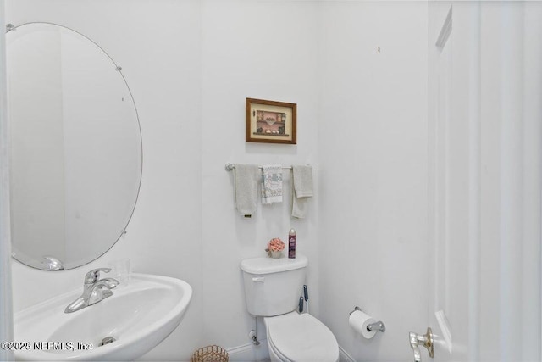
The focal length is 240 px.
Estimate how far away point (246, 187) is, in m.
1.56
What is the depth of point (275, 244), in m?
1.63
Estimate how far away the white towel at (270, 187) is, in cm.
161.8
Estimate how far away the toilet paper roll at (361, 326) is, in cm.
128.4
